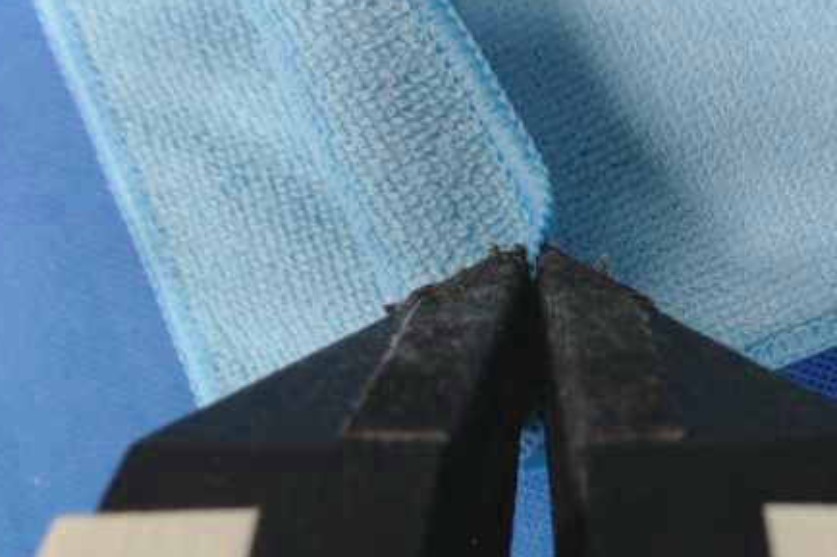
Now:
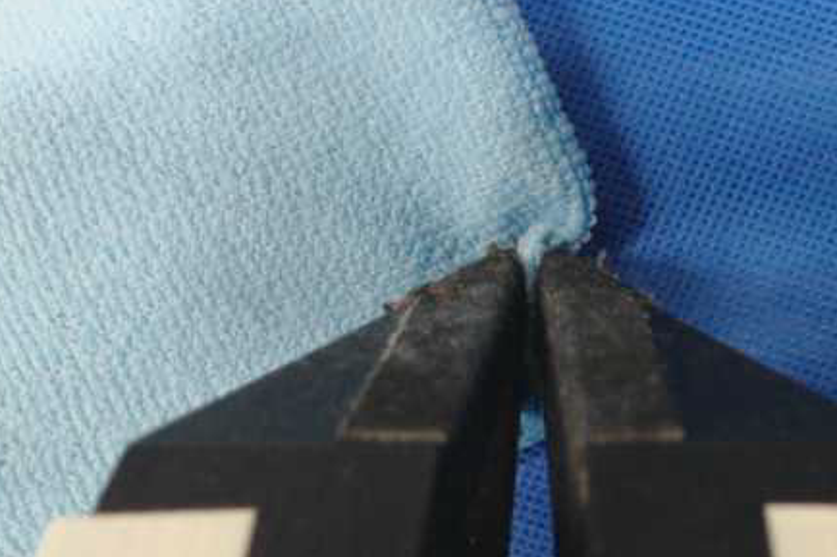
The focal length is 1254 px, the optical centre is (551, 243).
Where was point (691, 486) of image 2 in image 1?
on the gripper
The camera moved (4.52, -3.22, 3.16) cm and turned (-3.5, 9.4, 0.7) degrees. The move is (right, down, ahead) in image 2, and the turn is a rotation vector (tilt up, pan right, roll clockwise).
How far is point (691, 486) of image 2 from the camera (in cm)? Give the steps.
In image 1: it moves with the camera, so can't triangulate
Depth by eye ≈ 7.9 cm
